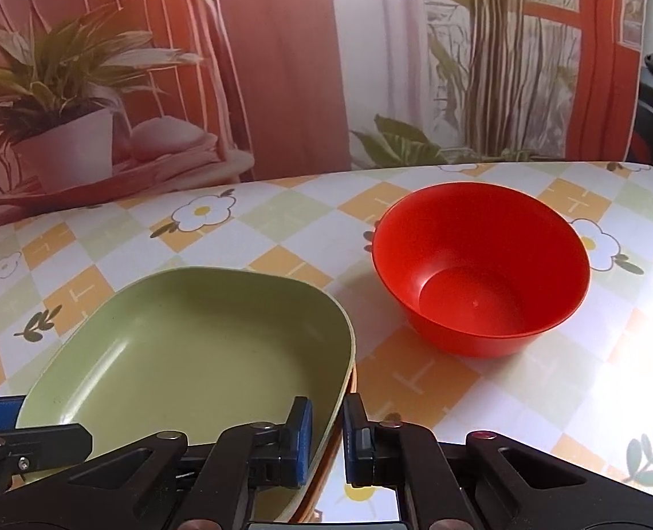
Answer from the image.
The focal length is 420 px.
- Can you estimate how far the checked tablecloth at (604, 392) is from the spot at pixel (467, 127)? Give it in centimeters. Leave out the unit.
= 37.2
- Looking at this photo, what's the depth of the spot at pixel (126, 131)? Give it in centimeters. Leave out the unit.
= 44.3
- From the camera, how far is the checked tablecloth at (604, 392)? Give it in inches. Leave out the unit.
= 7.7
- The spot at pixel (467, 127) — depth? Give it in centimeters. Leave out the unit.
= 48.2
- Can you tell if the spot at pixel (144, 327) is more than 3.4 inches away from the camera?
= Yes
